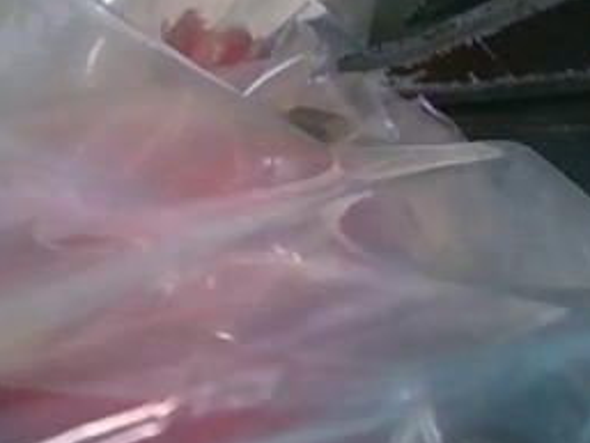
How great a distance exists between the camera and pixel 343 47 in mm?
145

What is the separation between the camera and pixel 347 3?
15.4 cm

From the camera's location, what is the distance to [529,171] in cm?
12.9

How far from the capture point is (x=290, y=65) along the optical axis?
0.484 ft
